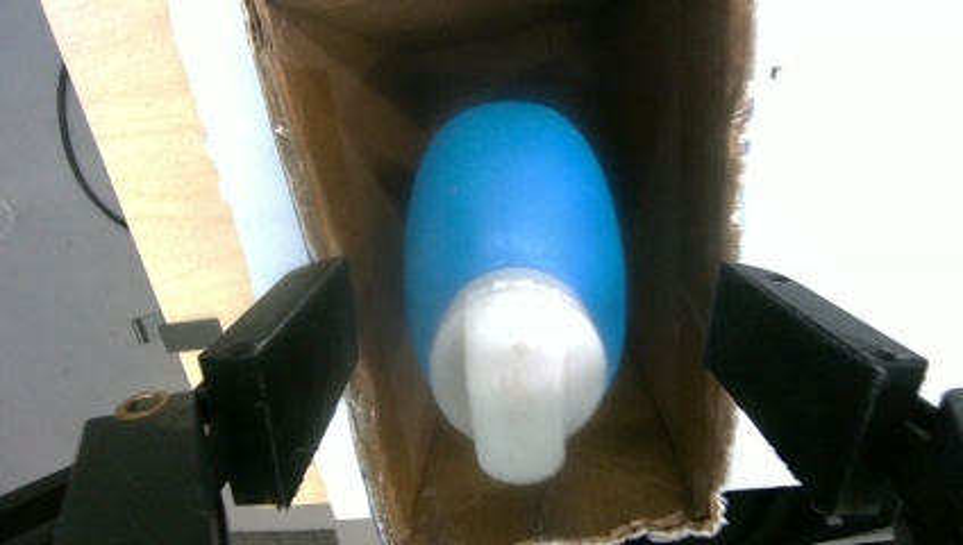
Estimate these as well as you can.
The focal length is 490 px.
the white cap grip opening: 1.3 inches.
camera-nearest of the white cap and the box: The white cap.
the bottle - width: 2.0 inches.
